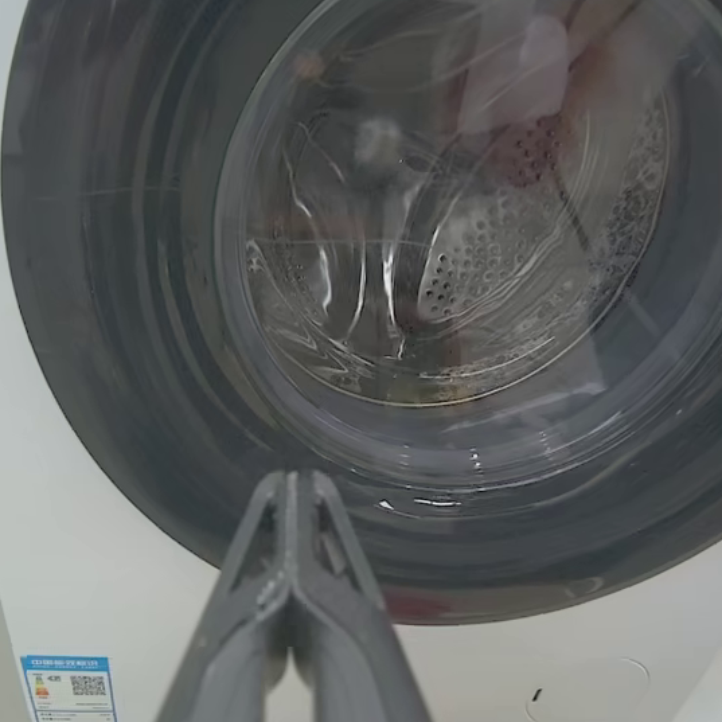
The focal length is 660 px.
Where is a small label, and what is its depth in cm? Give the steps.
Pixel: (66, 682)
Edge pixels: (30, 696), (111, 693)
Apparent span = √((111 - 30)² + (696 - 693)²) = 81 px
Physical span ≈ 6.4 cm
Depth = focal length × physical span / apparent span = 660 × 6.4 / 81 = 52.1 cm
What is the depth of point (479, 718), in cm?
57.2
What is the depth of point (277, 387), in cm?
39.6
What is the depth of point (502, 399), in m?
0.42
